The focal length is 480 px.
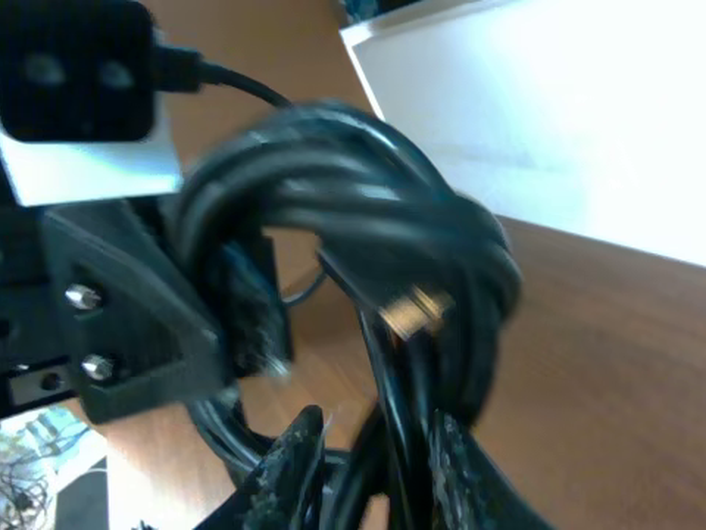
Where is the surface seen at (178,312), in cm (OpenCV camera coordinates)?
(-3.8, 1.1, 10.9)

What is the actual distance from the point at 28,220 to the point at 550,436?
0.51 metres

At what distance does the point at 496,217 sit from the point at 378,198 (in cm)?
85.9

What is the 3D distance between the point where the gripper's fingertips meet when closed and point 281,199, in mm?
52

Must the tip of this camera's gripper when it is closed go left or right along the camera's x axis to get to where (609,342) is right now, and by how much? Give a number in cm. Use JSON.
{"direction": "right", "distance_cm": 30.5}

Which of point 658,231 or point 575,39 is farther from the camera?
point 658,231

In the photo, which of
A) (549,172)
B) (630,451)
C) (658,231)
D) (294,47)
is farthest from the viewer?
(294,47)

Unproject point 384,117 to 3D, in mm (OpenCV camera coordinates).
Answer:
(71, -322, 1036)

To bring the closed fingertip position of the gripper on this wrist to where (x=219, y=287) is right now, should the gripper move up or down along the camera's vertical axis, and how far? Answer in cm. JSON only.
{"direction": "up", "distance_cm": 2.9}

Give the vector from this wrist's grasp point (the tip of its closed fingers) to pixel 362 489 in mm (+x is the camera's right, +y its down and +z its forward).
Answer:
(-4, 12, 5)

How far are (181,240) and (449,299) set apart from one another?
6.6cm

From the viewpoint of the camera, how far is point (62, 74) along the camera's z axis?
0.463ft

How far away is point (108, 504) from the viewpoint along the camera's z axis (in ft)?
2.43

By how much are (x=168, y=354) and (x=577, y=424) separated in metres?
0.49

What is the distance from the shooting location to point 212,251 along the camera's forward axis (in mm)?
115

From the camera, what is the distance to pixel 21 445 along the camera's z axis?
2.35 m

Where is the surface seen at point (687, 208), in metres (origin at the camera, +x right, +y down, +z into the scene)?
(0.404, -0.068, 0.548)

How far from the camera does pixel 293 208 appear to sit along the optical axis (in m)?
0.10

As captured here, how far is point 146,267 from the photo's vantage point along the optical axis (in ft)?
0.39

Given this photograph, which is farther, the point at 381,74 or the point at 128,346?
the point at 381,74

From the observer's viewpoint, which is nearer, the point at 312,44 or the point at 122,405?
the point at 122,405

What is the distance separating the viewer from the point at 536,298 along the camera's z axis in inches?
26.59

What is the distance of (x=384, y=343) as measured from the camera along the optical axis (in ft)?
0.32

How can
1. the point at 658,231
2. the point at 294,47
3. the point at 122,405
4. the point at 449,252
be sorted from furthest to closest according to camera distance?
the point at 294,47 > the point at 658,231 > the point at 122,405 > the point at 449,252

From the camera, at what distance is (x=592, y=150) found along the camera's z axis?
0.62 metres

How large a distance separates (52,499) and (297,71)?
2.40 metres

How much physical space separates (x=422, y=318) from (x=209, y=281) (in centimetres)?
5.4
